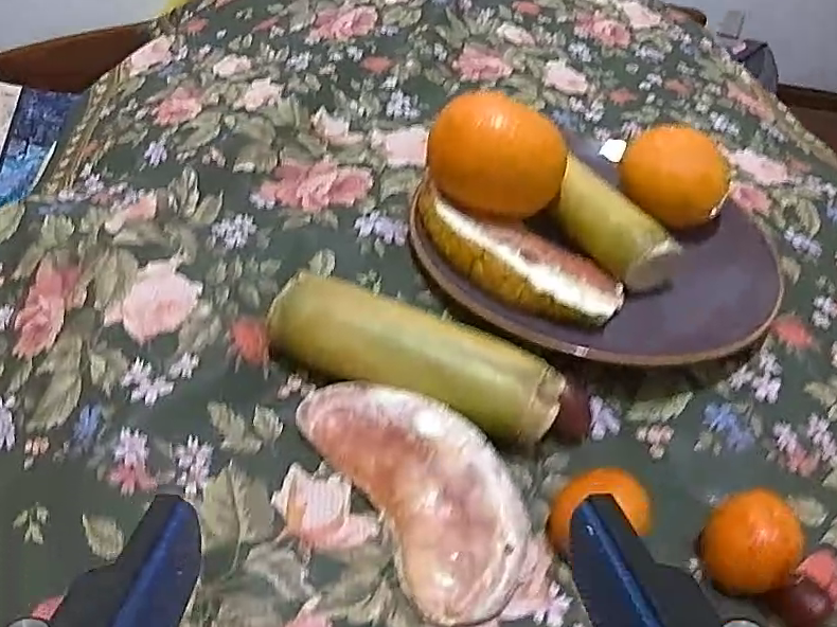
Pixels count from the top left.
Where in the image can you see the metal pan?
Can't see any metal pan.

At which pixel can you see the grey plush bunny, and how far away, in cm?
Not in the image.

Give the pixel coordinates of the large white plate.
Not visible.

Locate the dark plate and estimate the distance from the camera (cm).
[726, 291], 30cm

